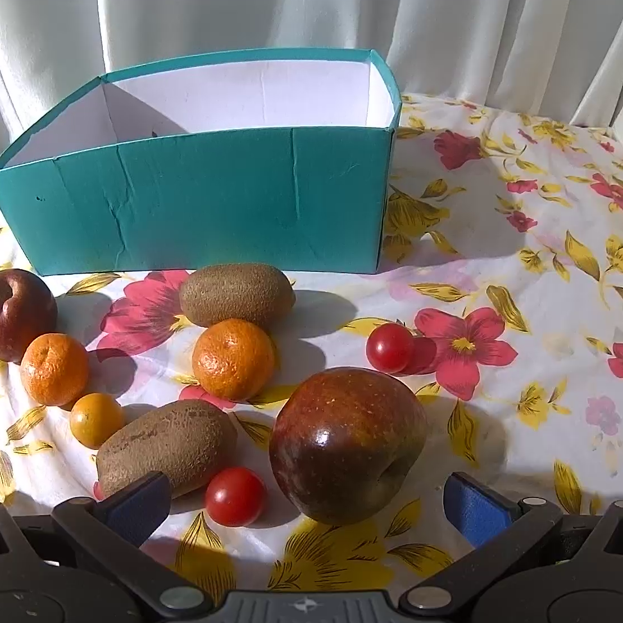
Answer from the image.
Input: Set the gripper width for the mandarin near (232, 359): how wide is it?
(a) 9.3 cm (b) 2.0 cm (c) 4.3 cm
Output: c
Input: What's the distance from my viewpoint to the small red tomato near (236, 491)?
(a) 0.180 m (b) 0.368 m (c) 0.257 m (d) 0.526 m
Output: a
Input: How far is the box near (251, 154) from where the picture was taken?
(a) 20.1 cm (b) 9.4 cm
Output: a
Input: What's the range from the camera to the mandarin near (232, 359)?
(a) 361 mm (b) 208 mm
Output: b
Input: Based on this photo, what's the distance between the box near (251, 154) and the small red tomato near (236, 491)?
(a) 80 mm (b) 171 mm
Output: b
